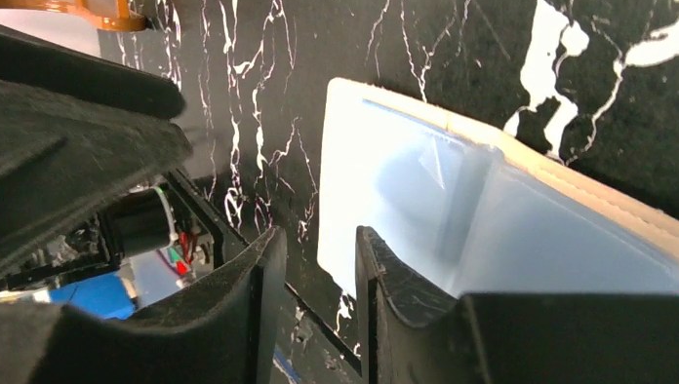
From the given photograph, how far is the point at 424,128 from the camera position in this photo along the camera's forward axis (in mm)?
151

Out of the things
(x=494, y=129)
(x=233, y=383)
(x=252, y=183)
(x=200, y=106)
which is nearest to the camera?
(x=233, y=383)

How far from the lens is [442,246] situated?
15.9 cm

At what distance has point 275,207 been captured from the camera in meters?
0.28

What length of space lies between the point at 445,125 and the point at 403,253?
0.184ft

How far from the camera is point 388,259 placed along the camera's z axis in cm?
10.7

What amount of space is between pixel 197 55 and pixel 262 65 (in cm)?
9.6

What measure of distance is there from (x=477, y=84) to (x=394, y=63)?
0.04 metres

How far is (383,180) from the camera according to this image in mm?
175

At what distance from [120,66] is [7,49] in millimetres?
35

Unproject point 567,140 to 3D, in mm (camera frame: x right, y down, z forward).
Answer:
(68, -15, 126)

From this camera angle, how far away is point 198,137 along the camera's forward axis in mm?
352

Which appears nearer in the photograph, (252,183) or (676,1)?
(676,1)

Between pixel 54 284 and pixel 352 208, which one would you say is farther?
pixel 54 284

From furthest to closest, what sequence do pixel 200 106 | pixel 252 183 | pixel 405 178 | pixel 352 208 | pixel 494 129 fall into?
1. pixel 200 106
2. pixel 252 183
3. pixel 352 208
4. pixel 405 178
5. pixel 494 129

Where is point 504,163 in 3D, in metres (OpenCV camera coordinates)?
(0.052, -0.009, 0.133)

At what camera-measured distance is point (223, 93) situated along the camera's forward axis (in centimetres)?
29.7

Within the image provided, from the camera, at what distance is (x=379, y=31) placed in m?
0.17

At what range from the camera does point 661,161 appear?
109 millimetres

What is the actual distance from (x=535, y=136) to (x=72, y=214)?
14.5 cm

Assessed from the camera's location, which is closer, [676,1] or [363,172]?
[676,1]

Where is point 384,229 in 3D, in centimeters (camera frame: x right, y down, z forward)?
(1.9, 1.6, 18.2)

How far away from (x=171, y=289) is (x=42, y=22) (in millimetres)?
393
